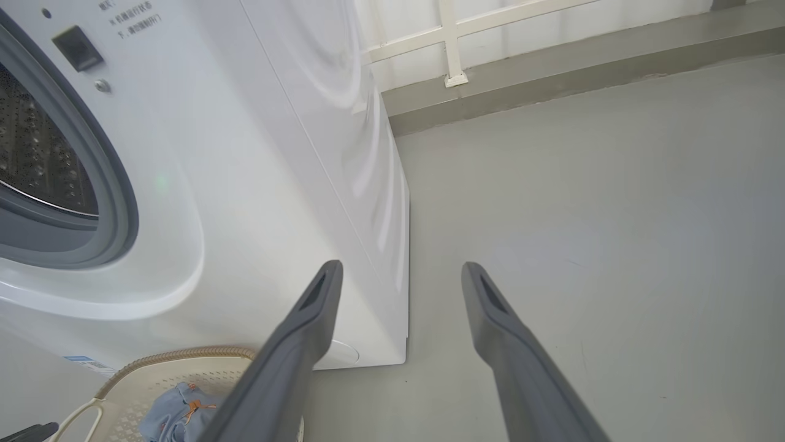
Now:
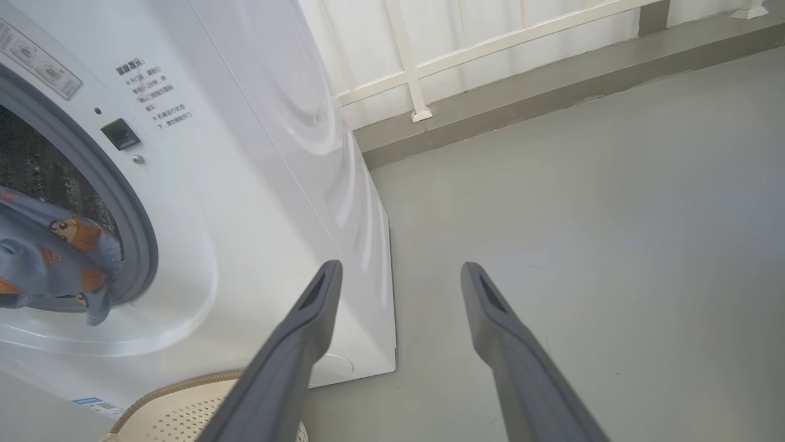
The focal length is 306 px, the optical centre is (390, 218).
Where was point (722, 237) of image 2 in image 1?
out of view
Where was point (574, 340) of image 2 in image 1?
[617, 353]
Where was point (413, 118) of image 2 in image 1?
[446, 82]
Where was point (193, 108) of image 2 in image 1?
[164, 10]
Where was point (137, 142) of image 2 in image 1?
[100, 62]
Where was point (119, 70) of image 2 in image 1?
out of view
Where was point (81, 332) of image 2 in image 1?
[64, 290]
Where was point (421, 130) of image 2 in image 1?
[454, 96]
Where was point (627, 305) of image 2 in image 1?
[683, 319]
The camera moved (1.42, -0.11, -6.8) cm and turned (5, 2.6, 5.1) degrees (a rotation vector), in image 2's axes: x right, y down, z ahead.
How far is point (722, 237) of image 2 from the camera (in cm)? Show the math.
Match in image 1: out of view, so can't triangulate
Estimated depth ≈ 46.8 cm
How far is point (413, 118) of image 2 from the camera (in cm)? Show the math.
Match in image 1: (446, 82)
Lens distortion: small
With the camera's turn undone = (446, 82) rotated by (-5, -2.6, -5.1) degrees = (419, 110)
Parallax in y = 110 - 118 = -8 px, too small to triangulate
Estimated depth ≈ 106.7 cm
